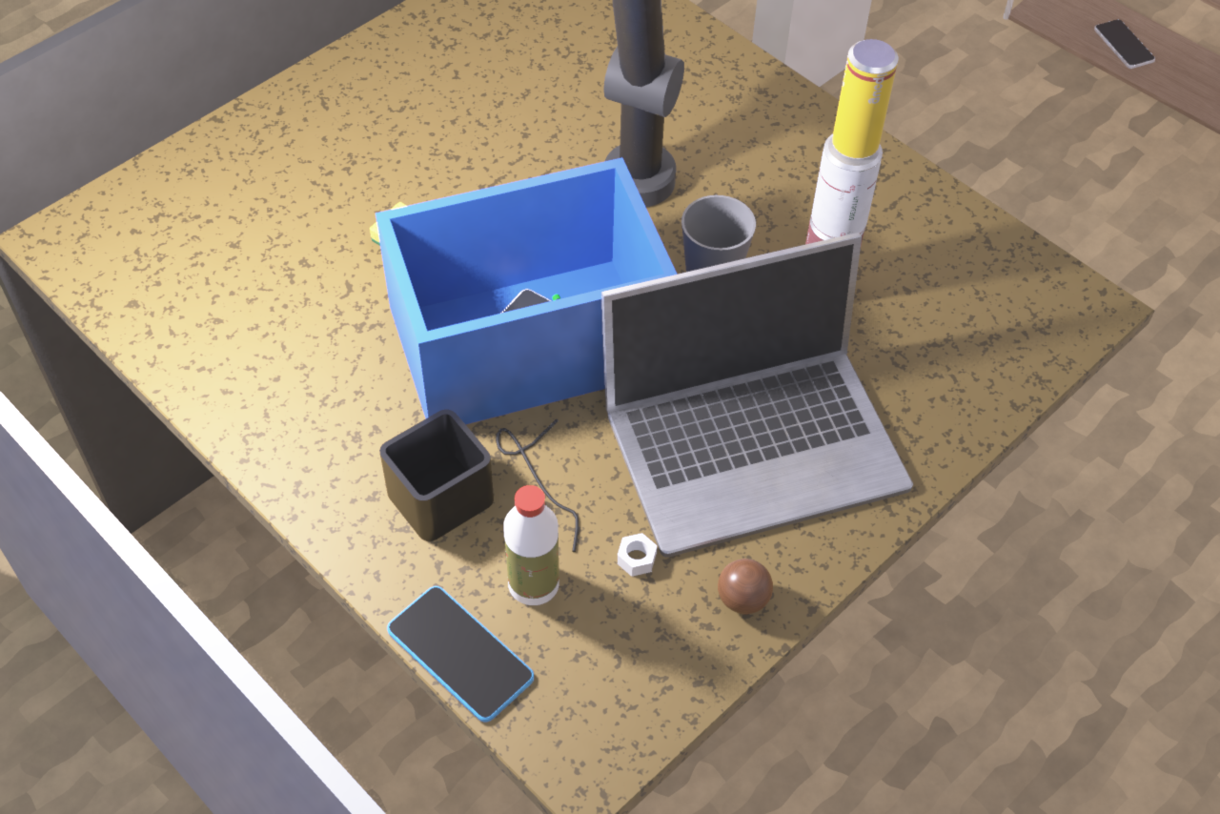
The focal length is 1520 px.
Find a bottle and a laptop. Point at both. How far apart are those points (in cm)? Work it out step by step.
Bottle: at (532, 548), depth ≈ 154.9 cm
Laptop: at (744, 396), depth ≈ 180.0 cm
Offset across the image ≈ 28.5 cm
Depth offset = 180.0 − 154.9 = 25.1 cm
Distance = √(offset across the image² + depth offset²) = √(28.5² + 25.1²) = 38.0 cm
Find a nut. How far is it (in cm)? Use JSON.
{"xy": [636, 564], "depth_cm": 165.5}
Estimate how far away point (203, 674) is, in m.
1.446
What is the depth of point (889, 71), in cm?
160.7
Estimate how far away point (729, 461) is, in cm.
174.5
